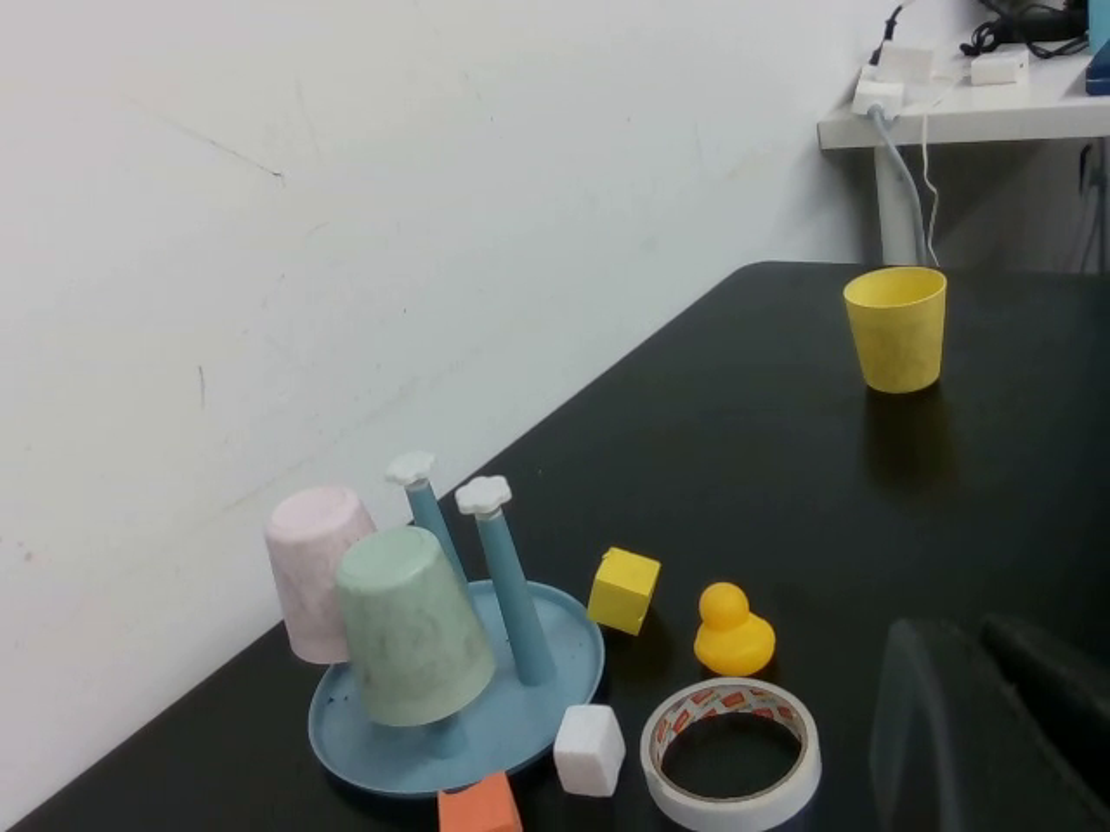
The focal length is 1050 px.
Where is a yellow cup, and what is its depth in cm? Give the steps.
Pixel: (895, 304)
Opposite edges: (894, 267), (894, 392)
Apparent span = 392 − 267 = 125 px
Real span ≈ 10.8 cm
Depth = focal length × real span ÷ apparent span = 1050 × 10.8 ÷ 125 = 90.7 cm
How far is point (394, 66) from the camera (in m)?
0.800
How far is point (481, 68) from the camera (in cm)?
87.0
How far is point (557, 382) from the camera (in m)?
1.013
